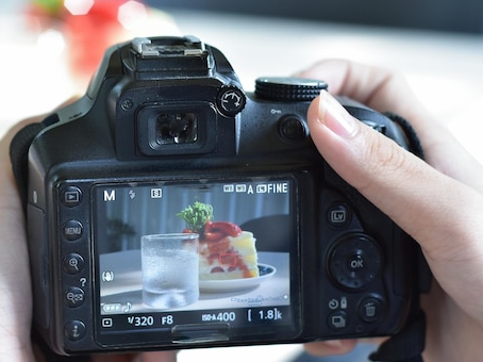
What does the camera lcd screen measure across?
For the camera lcd screen, the width is 62 mm.

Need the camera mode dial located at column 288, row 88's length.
Based on the photo, the length of the camera mode dial located at column 288, row 88 is estimated at 22 mm.

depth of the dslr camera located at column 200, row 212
The camera sees the dslr camera located at column 200, row 212 at a depth of 494 mm.

